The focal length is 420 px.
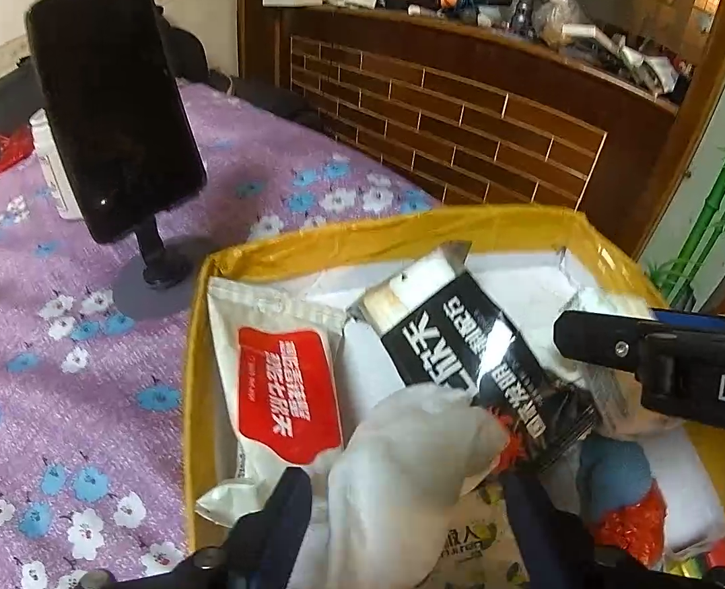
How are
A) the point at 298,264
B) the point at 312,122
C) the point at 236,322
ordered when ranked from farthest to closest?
the point at 312,122 > the point at 298,264 > the point at 236,322

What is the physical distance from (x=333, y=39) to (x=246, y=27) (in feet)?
1.928

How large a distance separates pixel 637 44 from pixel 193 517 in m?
0.939

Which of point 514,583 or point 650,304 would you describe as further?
point 650,304

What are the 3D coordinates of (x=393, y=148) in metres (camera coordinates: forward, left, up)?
(1.003, -0.070, 0.372)

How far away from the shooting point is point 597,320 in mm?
128

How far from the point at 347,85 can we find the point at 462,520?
3.604 feet

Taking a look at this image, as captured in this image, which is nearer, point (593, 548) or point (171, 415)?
point (593, 548)

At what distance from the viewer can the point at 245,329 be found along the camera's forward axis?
0.606 ft

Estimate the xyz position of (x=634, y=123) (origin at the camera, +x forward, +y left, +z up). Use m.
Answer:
(0.580, -0.465, 0.332)

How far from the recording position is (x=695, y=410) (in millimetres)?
72

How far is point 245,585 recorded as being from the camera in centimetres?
6.5

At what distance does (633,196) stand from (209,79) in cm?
132.0

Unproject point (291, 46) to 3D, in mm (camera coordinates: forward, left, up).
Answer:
(1145, 243, 804)

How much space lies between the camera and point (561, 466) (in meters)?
0.158

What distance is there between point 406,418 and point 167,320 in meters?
0.169

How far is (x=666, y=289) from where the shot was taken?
790 mm

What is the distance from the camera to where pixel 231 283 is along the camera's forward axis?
7.88 inches

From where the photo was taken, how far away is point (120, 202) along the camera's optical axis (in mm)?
197

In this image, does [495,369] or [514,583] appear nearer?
[514,583]

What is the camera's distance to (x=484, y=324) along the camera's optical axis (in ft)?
0.533

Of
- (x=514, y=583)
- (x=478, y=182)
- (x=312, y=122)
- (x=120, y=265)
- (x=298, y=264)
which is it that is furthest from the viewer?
(x=312, y=122)

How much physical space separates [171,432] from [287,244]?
0.374ft
